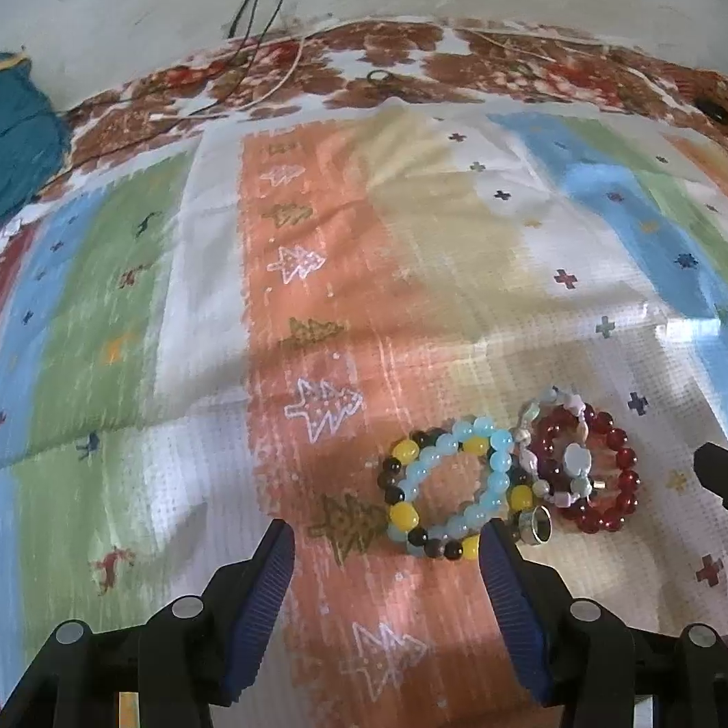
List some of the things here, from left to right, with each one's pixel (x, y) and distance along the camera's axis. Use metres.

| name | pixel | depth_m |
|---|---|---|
| light blue bead bracelet | [443, 539] | 0.202 |
| silver ring | [535, 524] | 0.206 |
| dark red bead bracelet | [587, 514] | 0.206 |

